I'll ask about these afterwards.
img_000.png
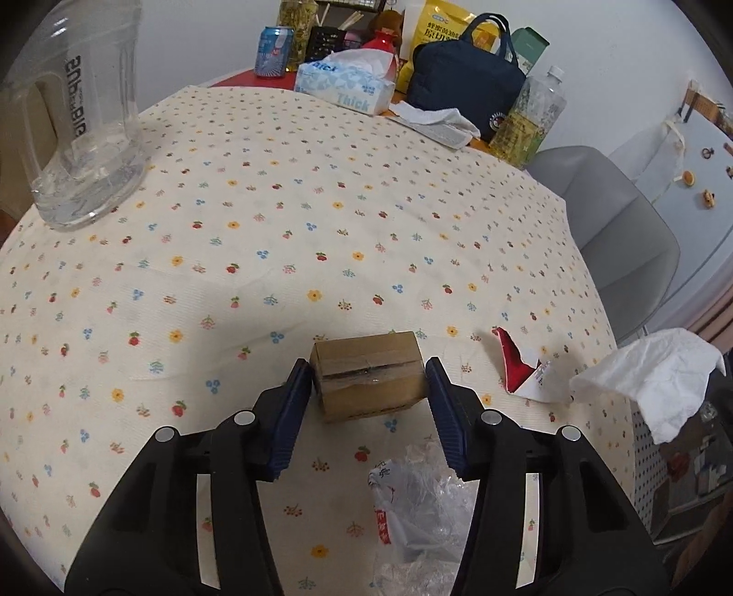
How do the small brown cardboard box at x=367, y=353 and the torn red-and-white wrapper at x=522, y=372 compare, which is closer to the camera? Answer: Between the small brown cardboard box at x=367, y=353 and the torn red-and-white wrapper at x=522, y=372, the one closer to the camera is the small brown cardboard box.
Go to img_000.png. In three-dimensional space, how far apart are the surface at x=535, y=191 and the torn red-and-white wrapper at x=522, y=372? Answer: distance from the surface at x=535, y=191 to the torn red-and-white wrapper at x=522, y=372 is roughly 37.8 cm
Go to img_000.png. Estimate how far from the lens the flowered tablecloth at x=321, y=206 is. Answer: Relative to the camera, the flowered tablecloth at x=321, y=206 sits at a depth of 20.6 cm.
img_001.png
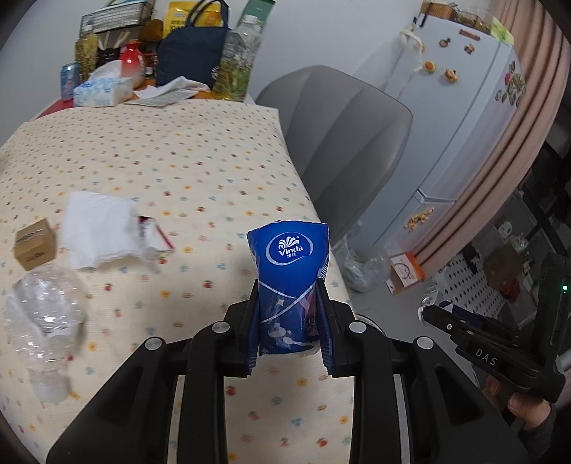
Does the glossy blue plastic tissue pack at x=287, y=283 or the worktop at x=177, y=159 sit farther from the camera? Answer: Comparing the glossy blue plastic tissue pack at x=287, y=283 with the worktop at x=177, y=159, the object at greater depth is the worktop.
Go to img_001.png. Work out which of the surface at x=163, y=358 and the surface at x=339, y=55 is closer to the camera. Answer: Looking at the surface at x=163, y=358 and the surface at x=339, y=55, what sits nearer the lens is the surface at x=163, y=358.
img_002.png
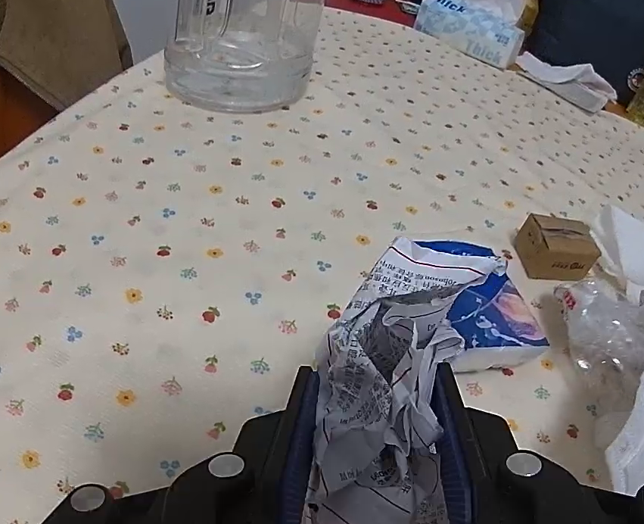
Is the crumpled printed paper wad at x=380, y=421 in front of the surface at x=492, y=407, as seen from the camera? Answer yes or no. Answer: Yes.
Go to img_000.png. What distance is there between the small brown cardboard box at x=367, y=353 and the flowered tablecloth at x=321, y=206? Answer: The distance separating the small brown cardboard box at x=367, y=353 and the flowered tablecloth at x=321, y=206 is roughly 13.3 cm.
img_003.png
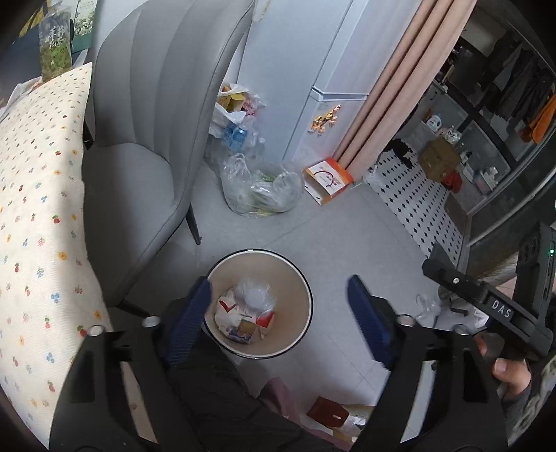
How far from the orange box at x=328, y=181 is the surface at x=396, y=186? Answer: The Euclidean distance from the surface at x=396, y=186 to the orange box at x=328, y=181 measures 83.2 cm.
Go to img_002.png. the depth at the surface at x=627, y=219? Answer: The surface at x=627, y=219 lies at roughly 27.9 cm from the camera.
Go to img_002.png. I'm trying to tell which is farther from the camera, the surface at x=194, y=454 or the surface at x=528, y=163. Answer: Looking at the surface at x=194, y=454 and the surface at x=528, y=163, the one further back is the surface at x=528, y=163.
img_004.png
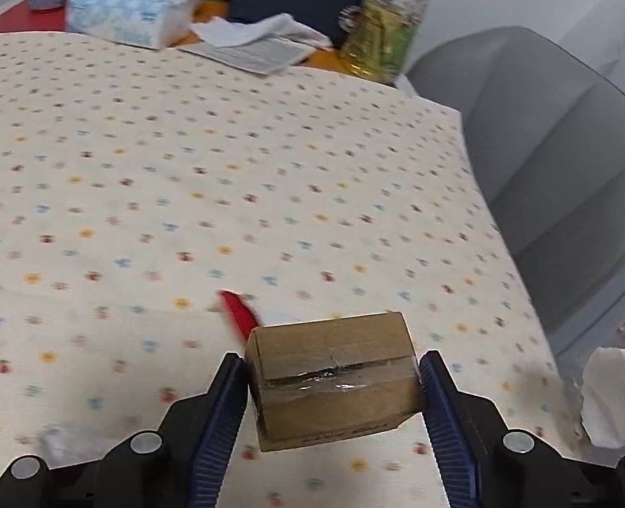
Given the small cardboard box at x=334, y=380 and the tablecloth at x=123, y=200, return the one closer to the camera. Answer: When the small cardboard box at x=334, y=380 and the tablecloth at x=123, y=200 are compared by distance to the camera, the closer is the small cardboard box.
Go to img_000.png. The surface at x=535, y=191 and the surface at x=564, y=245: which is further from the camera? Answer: When the surface at x=535, y=191 and the surface at x=564, y=245 are compared by camera distance, the farther is the surface at x=535, y=191.
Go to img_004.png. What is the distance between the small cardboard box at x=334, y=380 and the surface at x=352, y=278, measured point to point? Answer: The real-world distance between the small cardboard box at x=334, y=380 and the surface at x=352, y=278 is approximately 16.8 cm.
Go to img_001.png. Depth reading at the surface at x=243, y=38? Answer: Measured from the camera, the surface at x=243, y=38 is 36.2 cm away.
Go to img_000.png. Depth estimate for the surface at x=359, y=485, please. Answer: From where the picture was taken, the surface at x=359, y=485 is about 10.8 cm away.
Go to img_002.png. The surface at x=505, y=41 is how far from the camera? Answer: The camera is separated from the surface at x=505, y=41 by 51.5 cm.
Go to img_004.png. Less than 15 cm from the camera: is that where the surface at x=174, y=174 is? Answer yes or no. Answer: No.
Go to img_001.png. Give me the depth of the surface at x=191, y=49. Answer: In camera coordinates, the surface at x=191, y=49 has a depth of 39.5 cm.
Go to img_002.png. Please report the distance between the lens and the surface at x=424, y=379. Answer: The surface at x=424, y=379 has a depth from the camera of 10.3 cm.
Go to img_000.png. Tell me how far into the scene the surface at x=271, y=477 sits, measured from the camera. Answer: The z-distance from the camera to the surface at x=271, y=477 is 6.3 cm.
